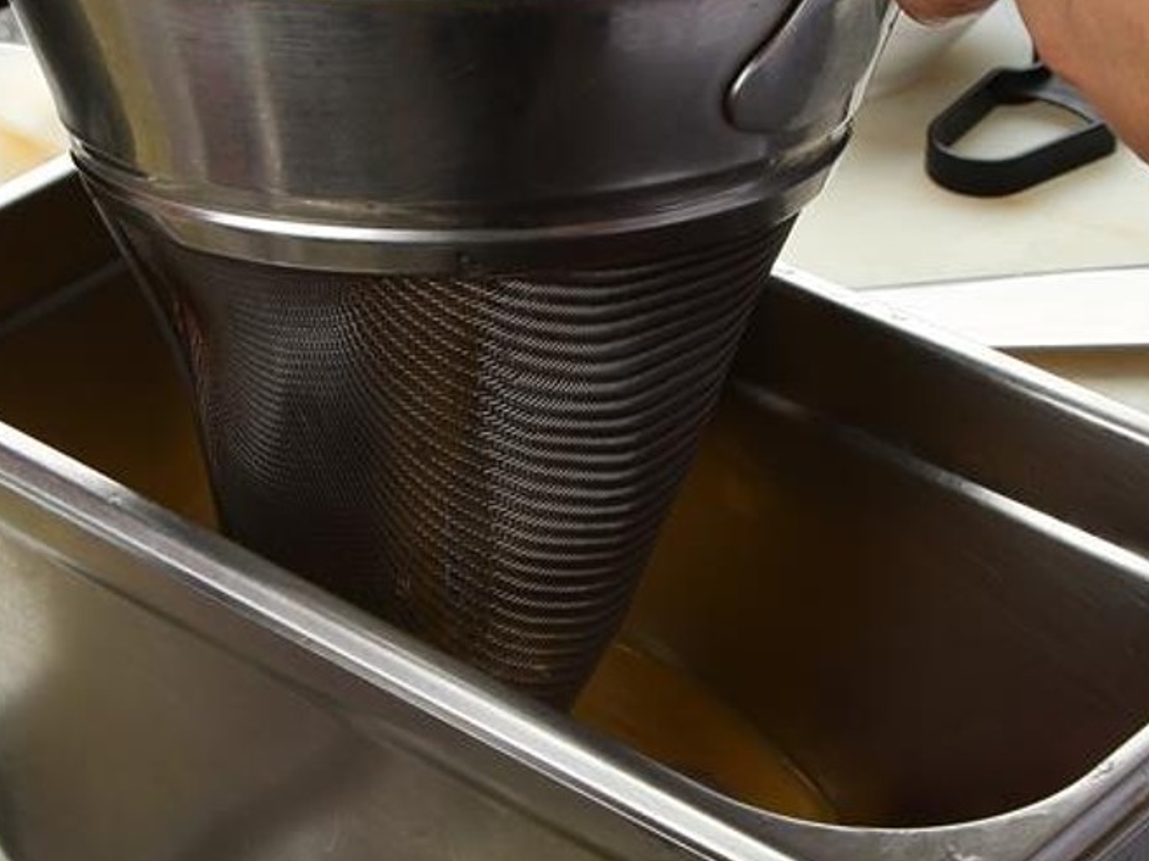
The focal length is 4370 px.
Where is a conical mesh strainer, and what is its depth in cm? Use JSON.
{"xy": [450, 213], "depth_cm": 89.5}
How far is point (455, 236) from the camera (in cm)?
89.9
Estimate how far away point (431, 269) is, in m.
0.904
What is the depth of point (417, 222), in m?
0.898
